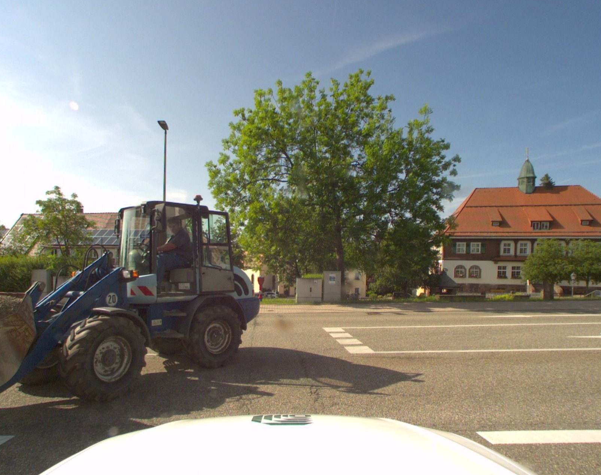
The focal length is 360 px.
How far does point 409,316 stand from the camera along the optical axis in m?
12.5

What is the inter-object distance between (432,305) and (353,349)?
29.8 feet

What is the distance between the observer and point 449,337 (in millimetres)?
8510

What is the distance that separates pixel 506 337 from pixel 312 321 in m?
5.07

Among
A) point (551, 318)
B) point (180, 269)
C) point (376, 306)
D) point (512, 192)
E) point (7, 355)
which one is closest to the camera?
point (7, 355)

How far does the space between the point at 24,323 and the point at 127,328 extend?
1.20 meters

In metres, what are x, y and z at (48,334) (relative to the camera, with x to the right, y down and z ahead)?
(-2.67, 1.01, 3.56)

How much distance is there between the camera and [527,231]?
5704cm

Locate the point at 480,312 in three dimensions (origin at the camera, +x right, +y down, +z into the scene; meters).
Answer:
(6.56, 2.79, 13.70)

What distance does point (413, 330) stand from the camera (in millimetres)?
9549

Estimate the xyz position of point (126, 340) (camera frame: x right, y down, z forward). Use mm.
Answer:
(-2329, 1350, 4544)

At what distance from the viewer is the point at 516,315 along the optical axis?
12.7 metres

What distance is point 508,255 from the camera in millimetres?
57338

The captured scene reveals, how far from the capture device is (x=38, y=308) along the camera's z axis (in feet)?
11.8

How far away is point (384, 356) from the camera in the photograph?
21.8ft

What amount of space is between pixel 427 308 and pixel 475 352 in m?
7.87

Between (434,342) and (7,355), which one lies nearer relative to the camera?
(7,355)

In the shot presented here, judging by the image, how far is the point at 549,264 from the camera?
48.3m

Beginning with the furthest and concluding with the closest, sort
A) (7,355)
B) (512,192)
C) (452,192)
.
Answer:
1. (512,192)
2. (452,192)
3. (7,355)

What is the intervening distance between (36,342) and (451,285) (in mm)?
52822

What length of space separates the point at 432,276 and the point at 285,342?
145ft

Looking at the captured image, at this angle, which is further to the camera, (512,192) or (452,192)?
(512,192)

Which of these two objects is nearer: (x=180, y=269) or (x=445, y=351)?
(x=180, y=269)
